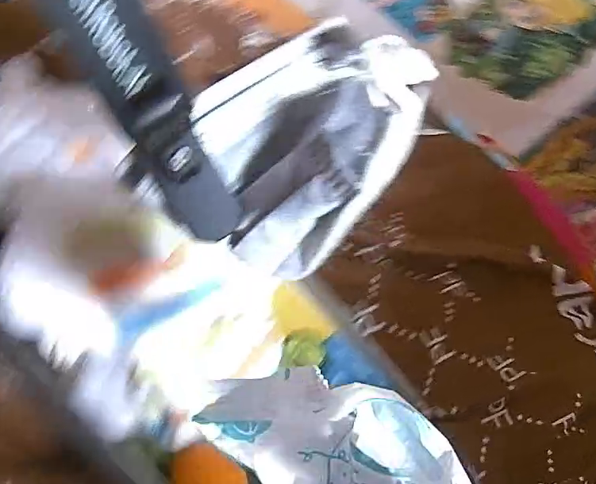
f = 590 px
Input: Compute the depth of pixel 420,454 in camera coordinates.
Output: Approximately 13.8 centimetres.
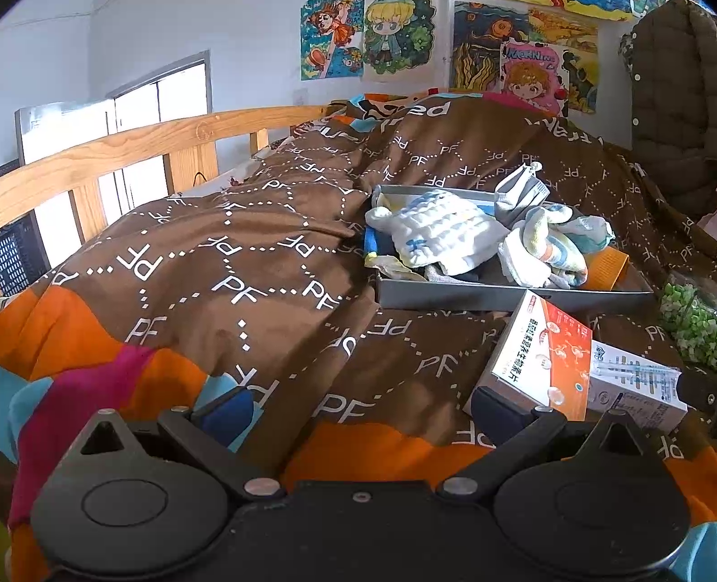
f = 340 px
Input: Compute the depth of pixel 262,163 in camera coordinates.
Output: Approximately 58.6 centimetres.
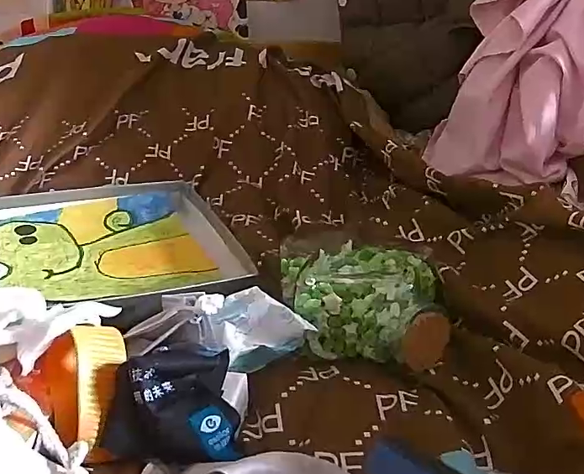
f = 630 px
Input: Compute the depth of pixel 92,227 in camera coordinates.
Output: Approximately 69.1 centimetres.
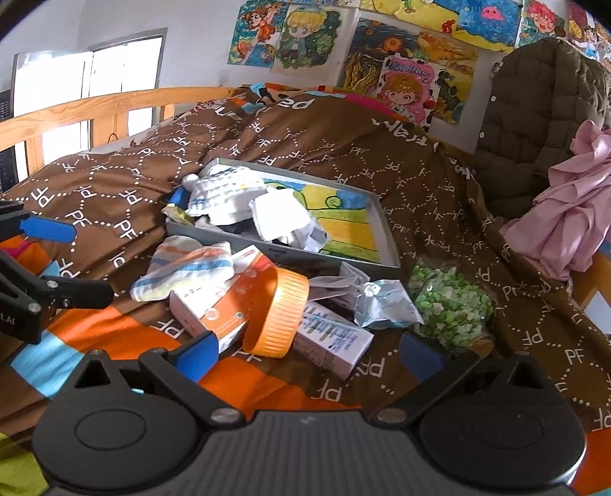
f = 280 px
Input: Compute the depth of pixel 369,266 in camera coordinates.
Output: Approximately 40.1 centimetres.
